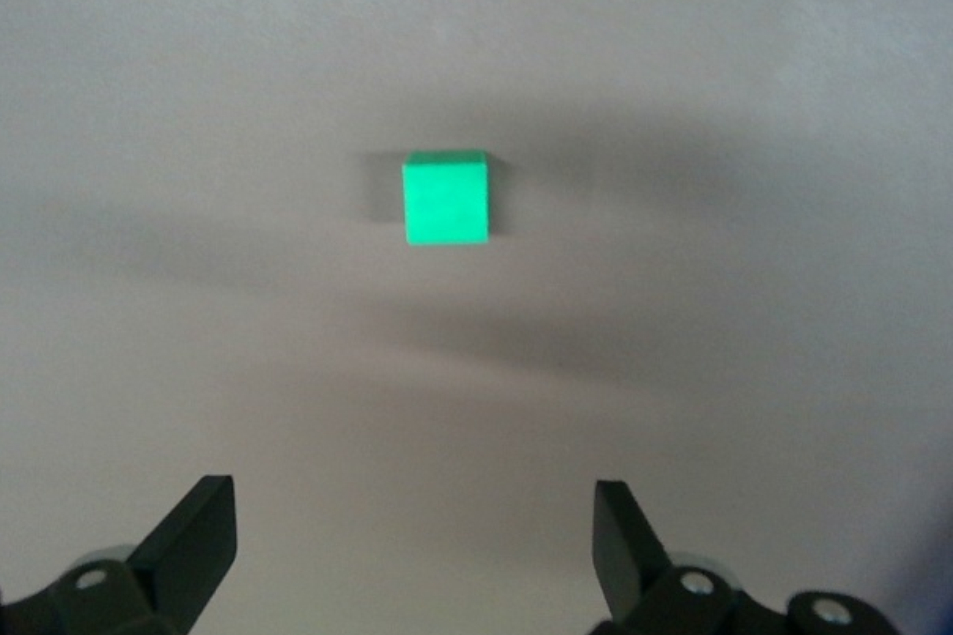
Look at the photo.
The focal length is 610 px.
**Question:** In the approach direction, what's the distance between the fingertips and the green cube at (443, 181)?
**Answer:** 9.5 centimetres

